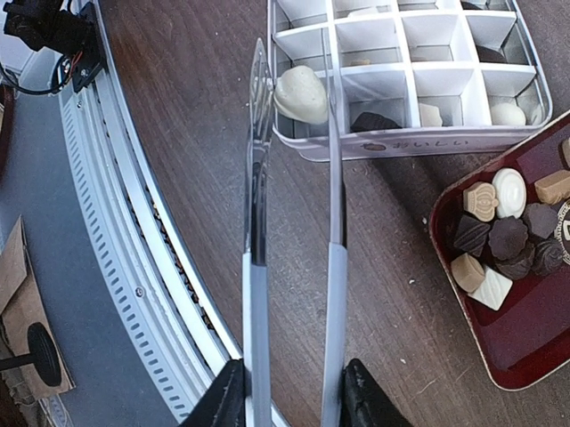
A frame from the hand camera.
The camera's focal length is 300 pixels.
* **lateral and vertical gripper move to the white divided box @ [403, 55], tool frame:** 0.069 metres to the right and 0.111 metres up.
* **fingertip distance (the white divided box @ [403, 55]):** 0.181 metres.
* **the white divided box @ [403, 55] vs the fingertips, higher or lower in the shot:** Higher.
